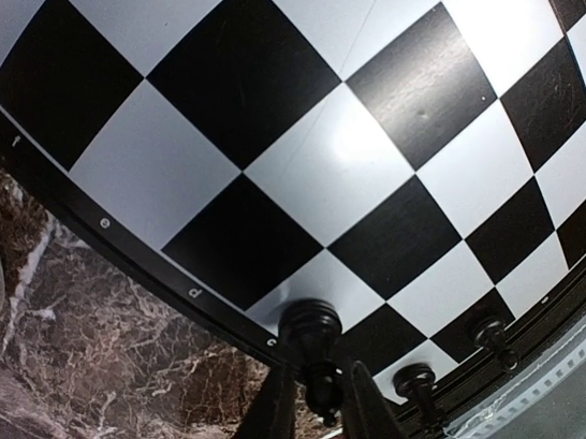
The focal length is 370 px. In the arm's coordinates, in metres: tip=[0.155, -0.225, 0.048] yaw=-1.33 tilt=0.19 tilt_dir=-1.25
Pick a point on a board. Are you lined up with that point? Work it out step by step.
Board: at (330, 138)
Spot straight below the gripper: (305, 329)
Gap right in the image ≈ 0.007 m
Gap up in the image ≈ 0.062 m
Image right, in the arm's axes = (cos(yaw), sin(yaw)) = (cos(-1.33), sin(-1.33)) = (0.238, -0.971)
Image up, in the arm's axes = (-sin(yaw), cos(yaw)) = (0.971, 0.238)
Move = gap right × image right + gap up × image up = 0.007 × (0.238, -0.971) + 0.062 × (0.971, 0.238) = (0.062, 0.008) m
New position = tip + move = (0.155, -0.225) + (0.062, 0.008) = (0.217, -0.217) m
Length of the move = √(0.062² + 0.008²) = 0.063 m
Lined up (within 0.02 m)? 0.063 ≥ 0.02, so no
